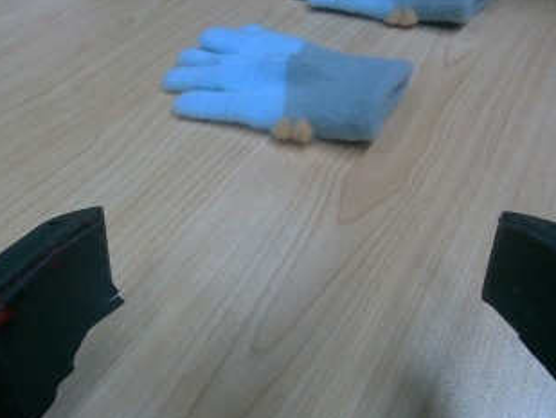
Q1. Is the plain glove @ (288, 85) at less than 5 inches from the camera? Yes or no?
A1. No

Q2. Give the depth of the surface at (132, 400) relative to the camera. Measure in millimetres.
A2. Roughly 110 millimetres

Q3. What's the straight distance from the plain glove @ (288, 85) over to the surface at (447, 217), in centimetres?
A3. Roughly 9.6 centimetres

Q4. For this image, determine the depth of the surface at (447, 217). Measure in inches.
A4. Roughly 5.9 inches

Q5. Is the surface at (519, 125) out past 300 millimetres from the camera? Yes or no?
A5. No

